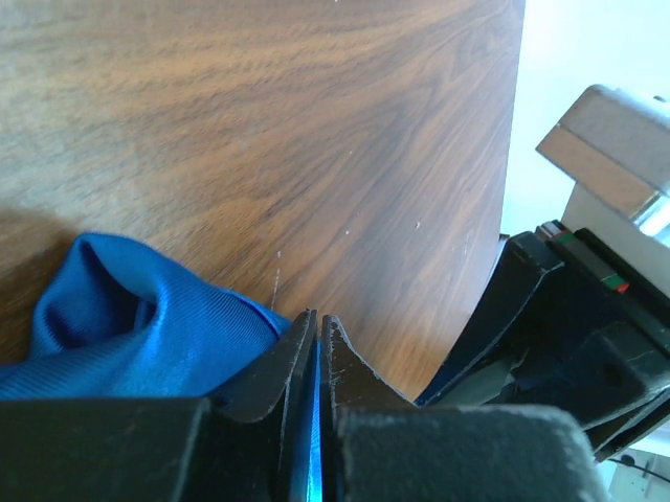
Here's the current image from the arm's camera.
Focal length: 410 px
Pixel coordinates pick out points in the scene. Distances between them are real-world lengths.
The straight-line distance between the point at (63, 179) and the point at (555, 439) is 95 millimeters.
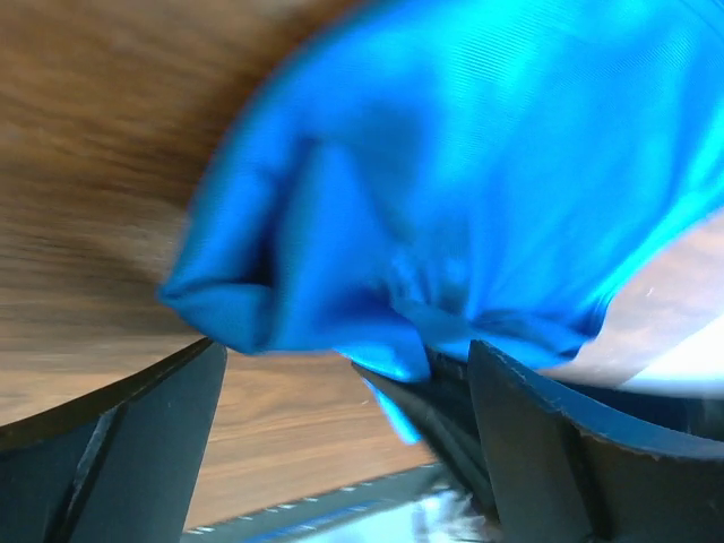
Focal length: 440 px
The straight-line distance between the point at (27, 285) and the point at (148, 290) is 28 millimeters.
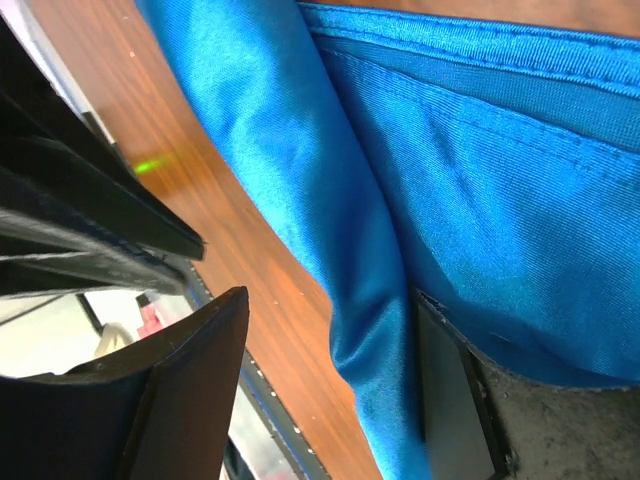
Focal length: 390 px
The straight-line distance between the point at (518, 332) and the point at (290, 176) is 84 millimeters.
